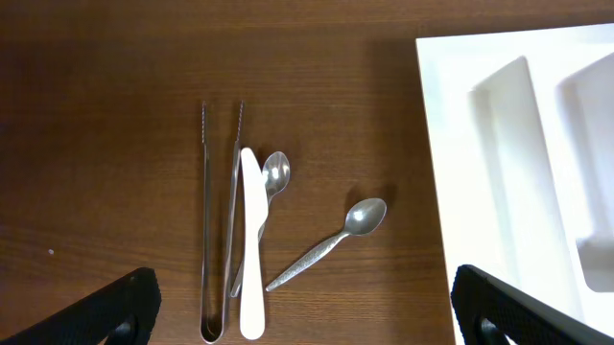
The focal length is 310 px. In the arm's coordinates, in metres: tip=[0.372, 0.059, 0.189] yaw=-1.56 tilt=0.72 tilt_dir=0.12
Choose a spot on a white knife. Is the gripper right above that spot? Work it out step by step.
White knife: pixel (254, 191)
Going straight down, the gripper lands at: (326, 265)
Error right in the image ≈ -0.068 m
Error up in the image ≈ 0.069 m
Image right, in the arm's axes = (cos(yaw), sin(yaw)) = (cos(-1.56), sin(-1.56)) = (0.011, -1.000)
Image up, in the arm's axes = (-sin(yaw), cos(yaw)) = (1.000, 0.011)
Move = error right * image right + error up * image up = -0.068 * (0.011, -1.000) + 0.069 * (1.000, 0.011) = (0.068, 0.069) m
Goal = tip + move = (0.372, 0.059) + (0.068, 0.069) = (0.440, 0.128) m
Length of the move = sqrt(0.068^2 + 0.069^2) = 0.097 m
Lined up (within 0.02 m)? 0.097 >= 0.02, so no
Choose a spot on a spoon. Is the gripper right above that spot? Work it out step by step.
Spoon: pixel (367, 212)
Going straight down, the gripper lands at: (326, 265)
Error right in the image ≈ 0.039 m
Error up in the image ≈ 0.047 m
Image right, in the arm's axes = (cos(yaw), sin(yaw)) = (cos(-1.56), sin(-1.56)) = (0.011, -1.000)
Image up, in the arm's axes = (-sin(yaw), cos(yaw)) = (1.000, 0.011)
Move = error right * image right + error up * image up = 0.039 * (0.011, -1.000) + 0.047 * (1.000, 0.011) = (0.047, -0.038) m
Goal = tip + move = (0.372, 0.059) + (0.047, -0.038) = (0.419, 0.021) m
Length of the move = sqrt(0.047^2 + (-0.038)^2) = 0.060 m
Lined up (within 0.02 m)? 0.060 >= 0.02, so no
